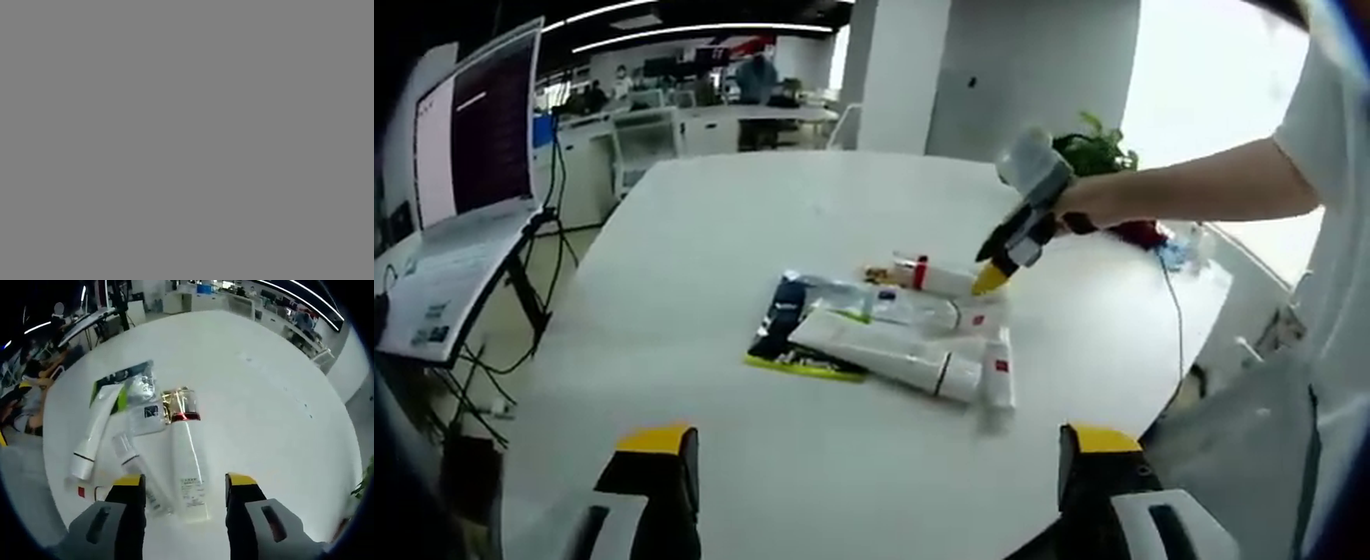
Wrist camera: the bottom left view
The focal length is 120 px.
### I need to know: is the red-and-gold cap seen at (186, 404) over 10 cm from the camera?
Yes.

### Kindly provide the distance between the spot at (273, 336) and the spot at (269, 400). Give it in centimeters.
About 55.9 cm.

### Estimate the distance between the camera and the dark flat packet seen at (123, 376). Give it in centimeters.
About 23.7 cm.

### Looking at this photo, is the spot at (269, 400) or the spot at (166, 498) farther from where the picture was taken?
The spot at (269, 400).

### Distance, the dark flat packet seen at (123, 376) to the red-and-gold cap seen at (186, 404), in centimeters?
About 17.5 cm.

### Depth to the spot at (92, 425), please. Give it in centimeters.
About 16.2 cm.

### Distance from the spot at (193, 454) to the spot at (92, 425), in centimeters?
About 16.5 cm.

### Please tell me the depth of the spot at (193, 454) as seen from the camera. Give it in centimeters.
About 12.8 cm.

